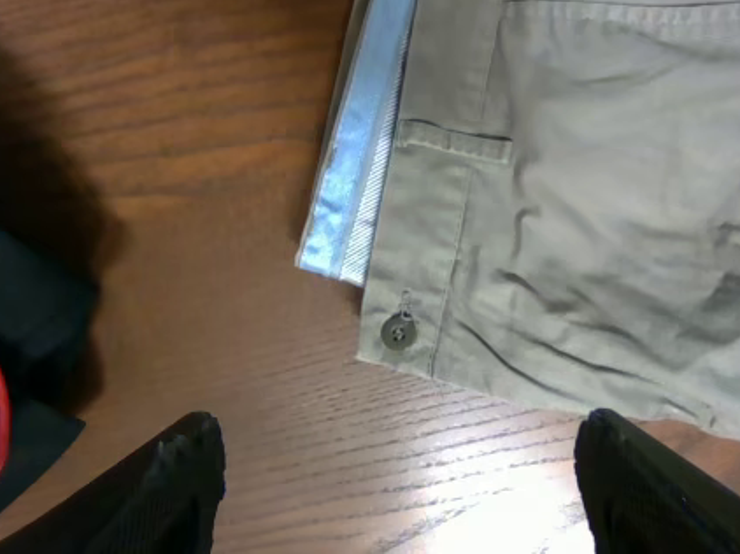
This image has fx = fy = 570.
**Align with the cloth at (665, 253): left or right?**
right

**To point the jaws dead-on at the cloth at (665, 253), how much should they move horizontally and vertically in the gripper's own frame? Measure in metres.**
right by 0.126 m; down by 0.053 m

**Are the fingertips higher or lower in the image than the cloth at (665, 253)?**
lower

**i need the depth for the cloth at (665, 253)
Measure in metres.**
0.272 m

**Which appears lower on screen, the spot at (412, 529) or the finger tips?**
the spot at (412, 529)

